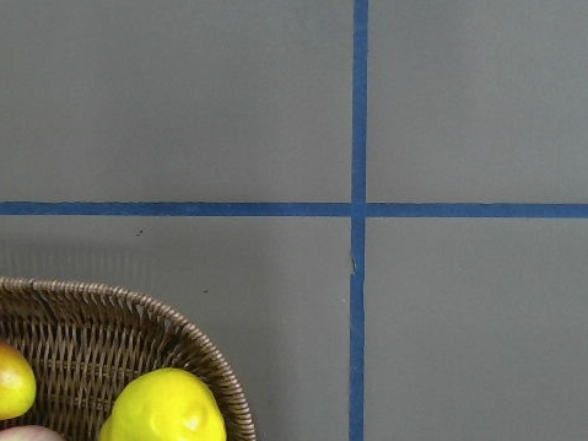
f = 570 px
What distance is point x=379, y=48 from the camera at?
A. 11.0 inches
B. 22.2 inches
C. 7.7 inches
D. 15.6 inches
D.
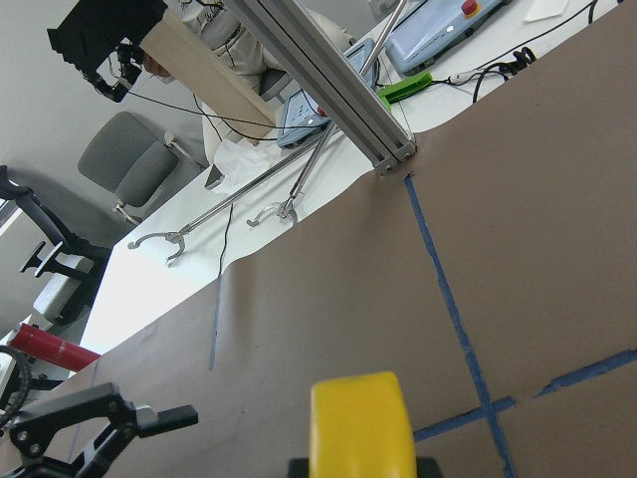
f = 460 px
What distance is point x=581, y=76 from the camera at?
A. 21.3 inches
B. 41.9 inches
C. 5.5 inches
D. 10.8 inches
A.
